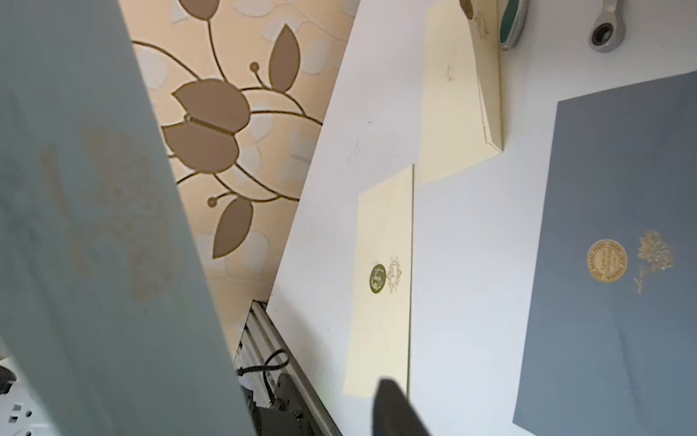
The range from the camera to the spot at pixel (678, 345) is 29.1 cm.
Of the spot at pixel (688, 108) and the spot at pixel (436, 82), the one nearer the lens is the spot at pixel (688, 108).
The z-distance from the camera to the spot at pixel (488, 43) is 44.2 cm.
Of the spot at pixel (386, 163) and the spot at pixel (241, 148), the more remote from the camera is the spot at pixel (241, 148).
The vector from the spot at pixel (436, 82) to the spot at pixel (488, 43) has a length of 9.9 cm.
